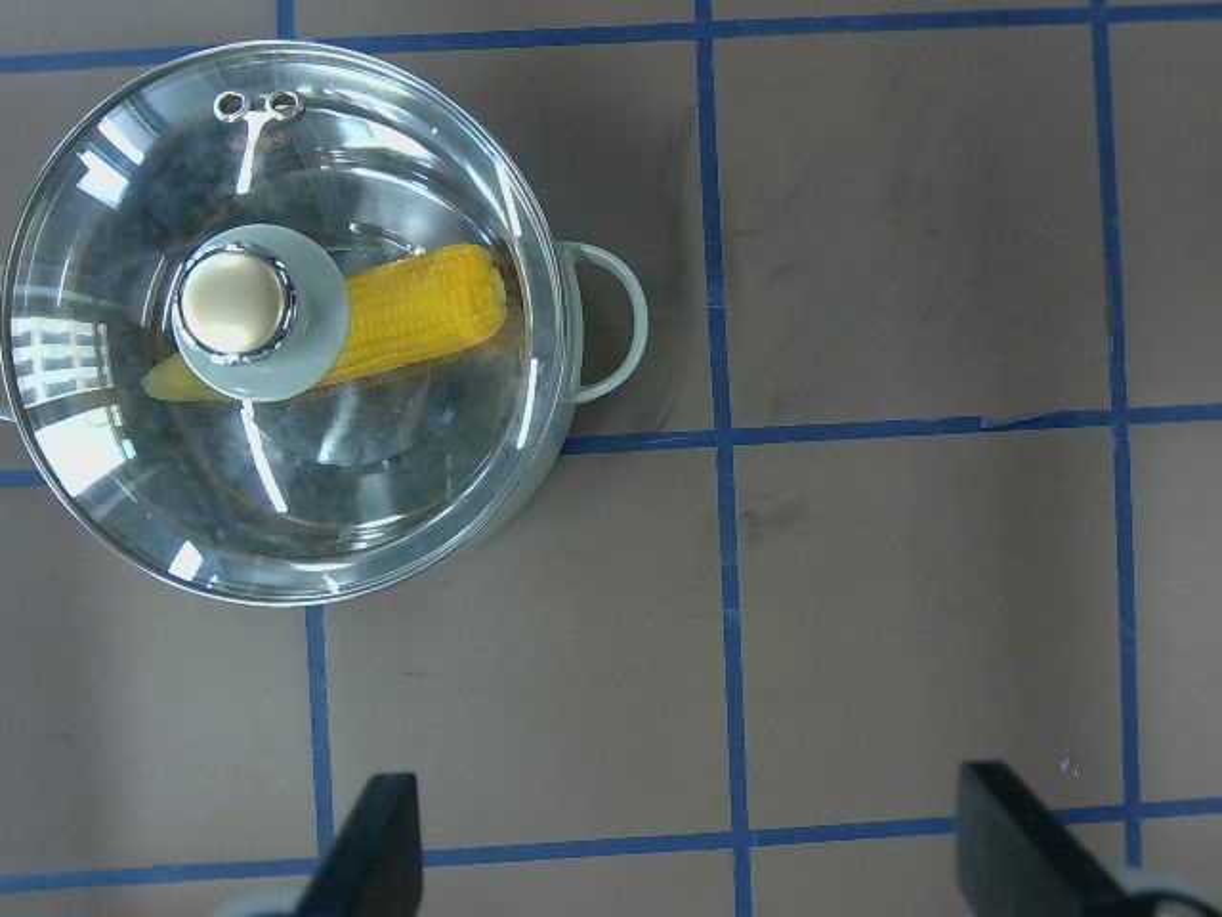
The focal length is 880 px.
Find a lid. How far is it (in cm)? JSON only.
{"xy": [422, 480], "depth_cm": 45.3}
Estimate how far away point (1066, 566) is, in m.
0.524
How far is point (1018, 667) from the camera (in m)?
0.525
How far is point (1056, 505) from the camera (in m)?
0.523
